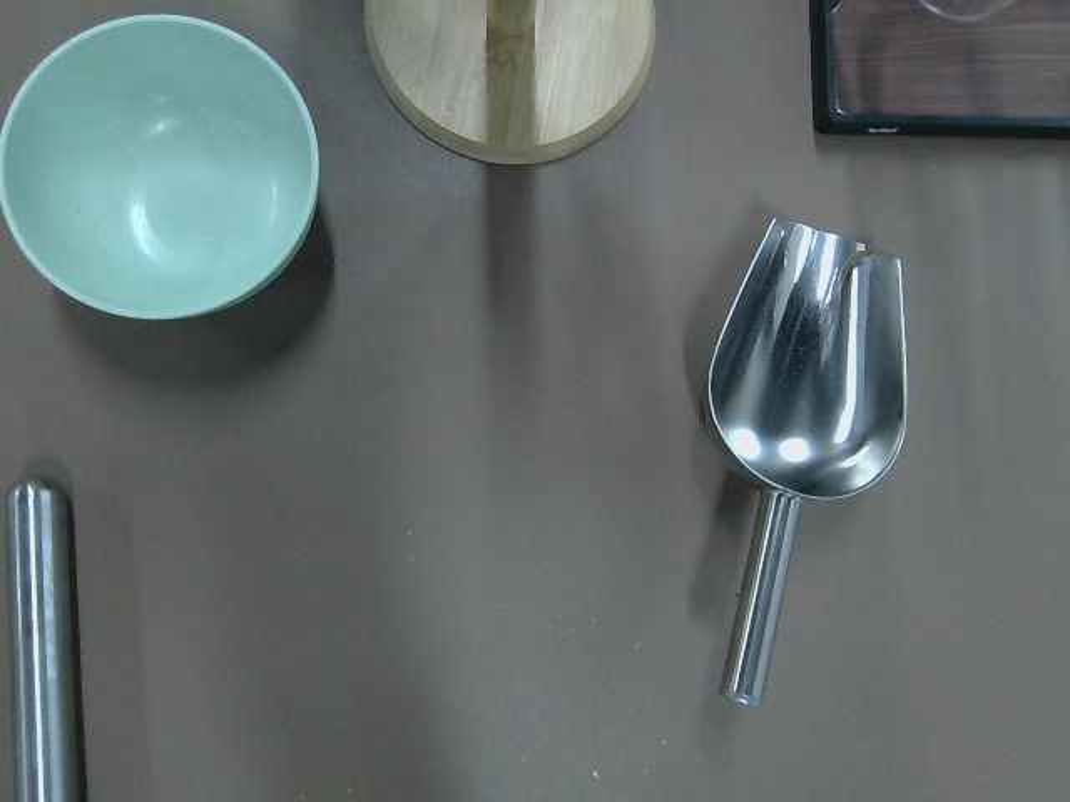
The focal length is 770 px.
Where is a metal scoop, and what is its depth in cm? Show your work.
Position in the image: (808, 368)
Edge pixels: (734, 461), (891, 461)
Size in pixels = 891 - 734 = 157 px
True size ~ 7.3 cm
Distance = focal length * true size / size in pixels = 770 * 7.3 / 157 = 35.8 cm
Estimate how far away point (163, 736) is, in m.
0.366
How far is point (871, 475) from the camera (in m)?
0.355
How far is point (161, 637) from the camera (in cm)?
37.0
